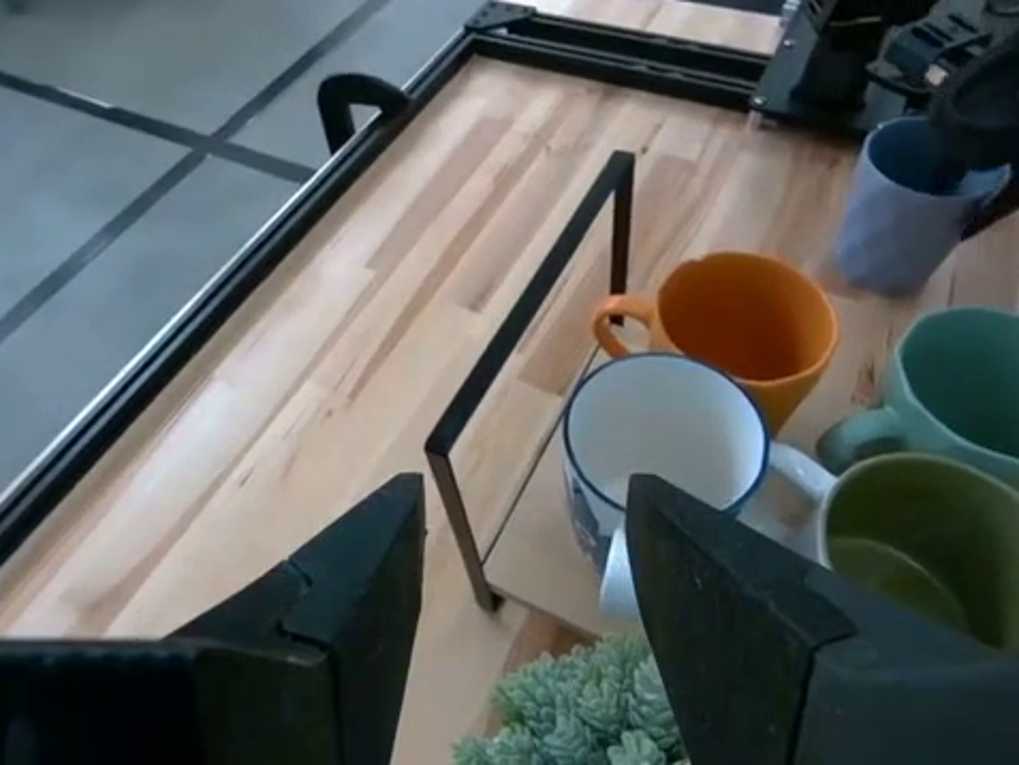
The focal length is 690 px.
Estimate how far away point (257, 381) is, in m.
0.52
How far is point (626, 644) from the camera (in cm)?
28.7
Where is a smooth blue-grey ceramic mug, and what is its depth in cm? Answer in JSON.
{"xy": [883, 210], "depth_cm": 46.7}
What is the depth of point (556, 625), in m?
0.40
